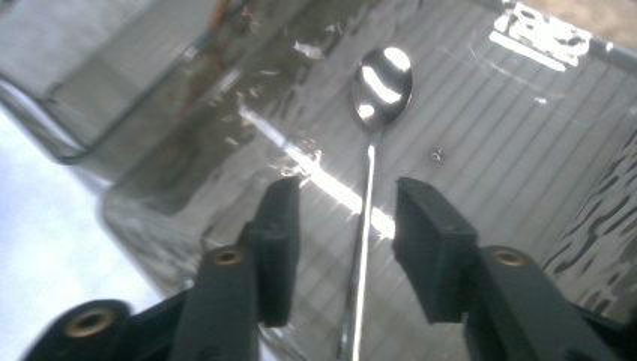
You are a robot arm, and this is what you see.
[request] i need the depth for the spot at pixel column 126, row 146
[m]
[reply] Close to 0.136 m.
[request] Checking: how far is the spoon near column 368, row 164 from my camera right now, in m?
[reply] Approximately 0.192 m.
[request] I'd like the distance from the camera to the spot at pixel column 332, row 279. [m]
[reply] Looks like 0.172 m.
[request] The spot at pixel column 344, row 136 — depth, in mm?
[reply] The depth is 200 mm.
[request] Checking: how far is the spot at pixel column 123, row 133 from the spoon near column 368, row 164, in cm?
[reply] Just about 12.4 cm.
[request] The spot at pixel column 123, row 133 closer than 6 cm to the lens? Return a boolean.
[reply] false
